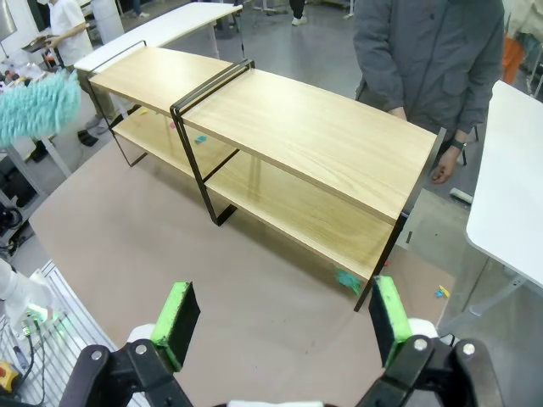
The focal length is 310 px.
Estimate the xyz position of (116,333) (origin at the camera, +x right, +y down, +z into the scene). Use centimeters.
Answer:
(-36.6, 29.3, 61.3)

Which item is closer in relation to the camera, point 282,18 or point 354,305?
point 354,305

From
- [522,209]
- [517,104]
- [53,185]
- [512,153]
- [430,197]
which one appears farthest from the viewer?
[53,185]

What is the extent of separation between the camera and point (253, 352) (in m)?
0.585

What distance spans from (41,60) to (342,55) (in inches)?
216.53

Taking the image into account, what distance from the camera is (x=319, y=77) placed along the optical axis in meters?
2.644

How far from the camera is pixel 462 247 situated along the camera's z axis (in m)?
1.496

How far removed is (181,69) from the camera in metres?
0.614

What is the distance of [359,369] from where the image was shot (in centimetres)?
54.4

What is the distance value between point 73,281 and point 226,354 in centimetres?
47.3

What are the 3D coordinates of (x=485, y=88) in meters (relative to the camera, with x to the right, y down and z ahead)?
(0.581, -0.329, 0.642)

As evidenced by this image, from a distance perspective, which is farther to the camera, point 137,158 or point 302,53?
point 302,53

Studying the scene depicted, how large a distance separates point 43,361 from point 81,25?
7.220ft

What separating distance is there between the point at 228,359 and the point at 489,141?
111.9cm

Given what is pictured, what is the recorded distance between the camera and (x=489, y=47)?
1.785 ft

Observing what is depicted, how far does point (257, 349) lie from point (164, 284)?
10.74 inches

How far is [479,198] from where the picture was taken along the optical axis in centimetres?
76.6

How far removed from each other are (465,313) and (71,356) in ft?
4.615

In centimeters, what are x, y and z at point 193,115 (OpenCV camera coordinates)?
(-13.7, -16.2, 50.2)

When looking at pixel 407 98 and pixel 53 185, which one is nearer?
pixel 407 98

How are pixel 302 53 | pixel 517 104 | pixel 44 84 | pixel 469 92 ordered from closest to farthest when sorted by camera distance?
pixel 44 84, pixel 469 92, pixel 517 104, pixel 302 53

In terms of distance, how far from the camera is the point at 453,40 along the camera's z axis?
0.551 m

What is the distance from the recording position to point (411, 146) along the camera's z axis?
0.433 m
